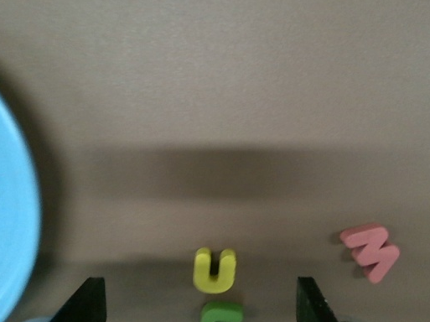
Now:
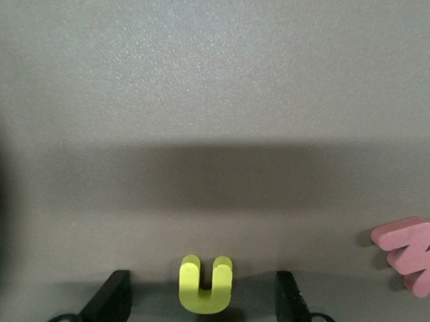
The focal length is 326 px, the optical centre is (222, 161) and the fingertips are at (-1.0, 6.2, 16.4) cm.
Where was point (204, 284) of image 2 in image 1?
[213, 270]
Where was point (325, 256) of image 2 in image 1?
[306, 250]
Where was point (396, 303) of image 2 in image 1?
[357, 287]
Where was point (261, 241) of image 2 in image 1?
[257, 237]
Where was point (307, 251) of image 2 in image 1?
[292, 245]
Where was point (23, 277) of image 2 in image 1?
[76, 253]
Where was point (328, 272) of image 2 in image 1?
[307, 262]
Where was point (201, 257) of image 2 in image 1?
[212, 248]
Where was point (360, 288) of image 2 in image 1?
[330, 275]
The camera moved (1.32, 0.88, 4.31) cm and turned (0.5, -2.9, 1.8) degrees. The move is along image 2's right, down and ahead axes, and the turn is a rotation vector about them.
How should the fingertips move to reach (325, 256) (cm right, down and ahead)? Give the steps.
In image 1: (306, 250)
Lens distortion: small
Without the rotation = (306, 250) rotated by (-0.5, 2.9, -1.8) degrees = (327, 251)
Shift in y = 251 − 256 = -5 px, too small to triangulate
Estimated depth ≈ 14.5 cm
Right of the camera = (x − centre x) × depth / focal length = (325 − 222) × 14.5 / 326 = 4.6 cm
Down from the camera = (y − centre y) × depth / focal length = (256 − 161) × 14.5 / 326 = 4.2 cm
Offset = (right, down, depth) − fingertips = (4.6, 4.2, 14.5) − (-1.0, 6.2, 16.4) = (5.6, -2.0, -1.9) cm
Between the fingers? no
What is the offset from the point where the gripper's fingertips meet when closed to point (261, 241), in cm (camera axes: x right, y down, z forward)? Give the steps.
In image 1: (257, 237)
Lens distortion: small, but the shift is too small to rely on once the turn is undone
Estimated depth ≈ 14.4 cm
Right of the camera = (x − centre x) × depth / focal length = (261 − 222) × 14.4 / 326 = 1.7 cm
Down from the camera = (y − centre y) × depth / focal length = (241 − 161) × 14.4 / 326 = 3.5 cm
Offset = (right, down, depth) − fingertips = (1.7, 3.5, 14.4) − (-1.0, 6.2, 16.4) = (2.7, -2.7, -2.0) cm
Between the fingers? no
